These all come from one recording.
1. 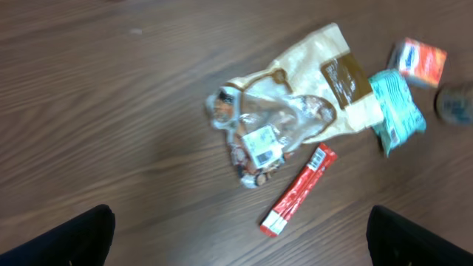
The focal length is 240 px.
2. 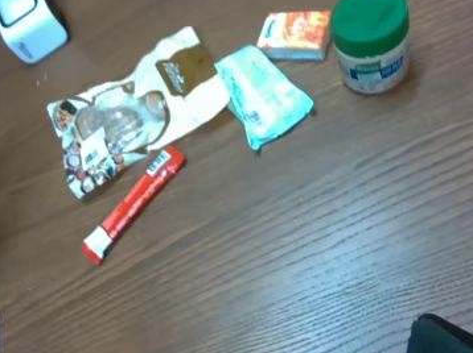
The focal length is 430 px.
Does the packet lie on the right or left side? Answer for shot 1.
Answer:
right
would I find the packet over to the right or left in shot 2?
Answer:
left
